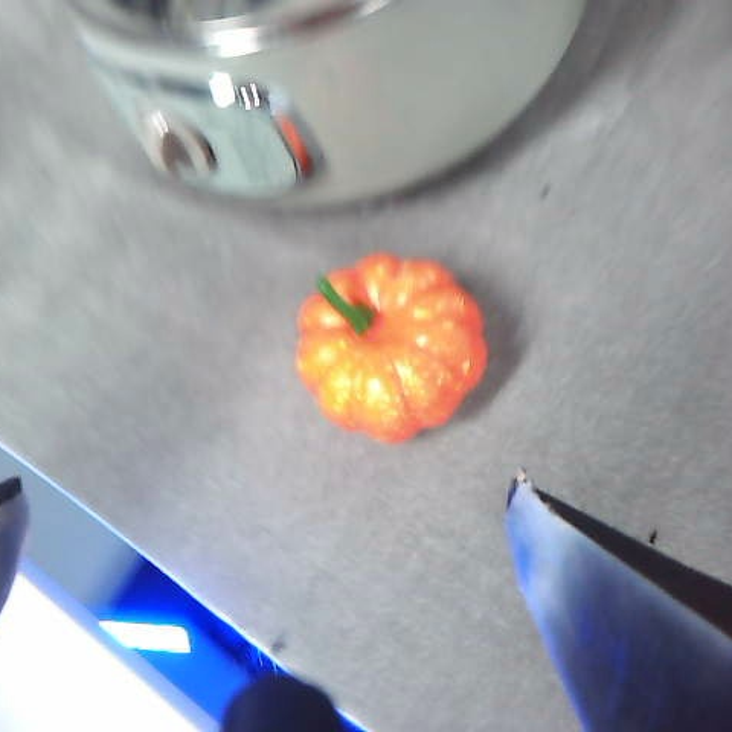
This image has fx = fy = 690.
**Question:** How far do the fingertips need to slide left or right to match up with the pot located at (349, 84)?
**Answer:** right: 3.1 centimetres

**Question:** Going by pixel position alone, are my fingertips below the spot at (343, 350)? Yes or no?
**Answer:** yes

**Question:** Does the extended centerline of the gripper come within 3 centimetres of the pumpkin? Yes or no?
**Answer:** no

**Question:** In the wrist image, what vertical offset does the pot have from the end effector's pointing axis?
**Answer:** up: 7.7 centimetres

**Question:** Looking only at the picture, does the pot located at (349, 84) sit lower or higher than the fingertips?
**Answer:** higher

